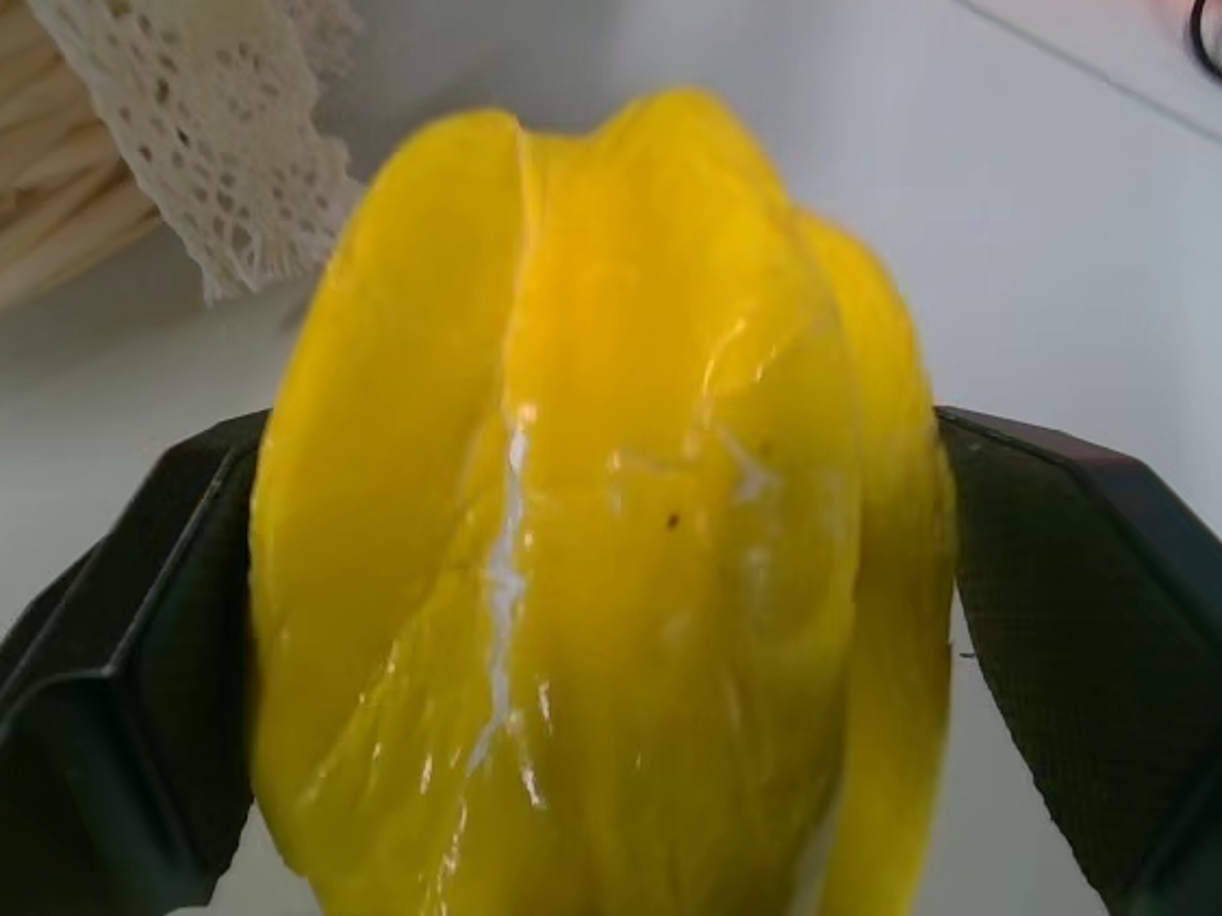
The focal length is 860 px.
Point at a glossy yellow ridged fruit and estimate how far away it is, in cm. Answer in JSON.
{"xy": [578, 493], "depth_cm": 6.2}
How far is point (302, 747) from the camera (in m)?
0.062
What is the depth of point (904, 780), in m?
0.072
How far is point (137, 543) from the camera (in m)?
0.062
